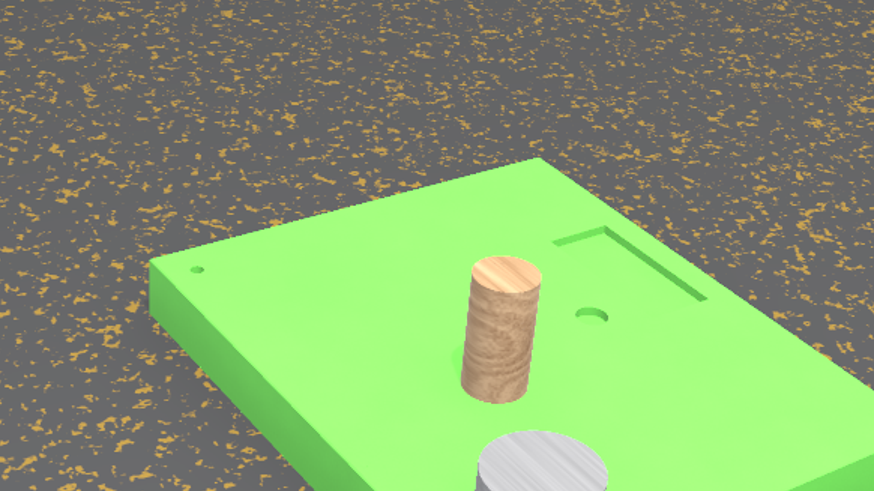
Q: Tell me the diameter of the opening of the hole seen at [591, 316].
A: about 12 mm
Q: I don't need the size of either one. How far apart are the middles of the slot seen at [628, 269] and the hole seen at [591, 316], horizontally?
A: about 37 mm
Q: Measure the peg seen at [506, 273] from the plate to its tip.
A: about 42 mm
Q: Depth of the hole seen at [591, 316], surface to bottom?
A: about 3 mm
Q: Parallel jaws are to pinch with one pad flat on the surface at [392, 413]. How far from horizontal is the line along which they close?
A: about 90°
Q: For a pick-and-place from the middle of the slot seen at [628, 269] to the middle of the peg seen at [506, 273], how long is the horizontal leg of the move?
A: about 93 mm
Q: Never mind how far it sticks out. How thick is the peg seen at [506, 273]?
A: about 22 mm
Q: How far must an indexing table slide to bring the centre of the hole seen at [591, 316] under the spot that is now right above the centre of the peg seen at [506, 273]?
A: about 57 mm
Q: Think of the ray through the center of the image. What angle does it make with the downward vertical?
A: about 59°
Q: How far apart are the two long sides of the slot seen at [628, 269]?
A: about 26 mm
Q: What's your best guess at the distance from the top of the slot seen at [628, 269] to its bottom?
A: about 4 mm
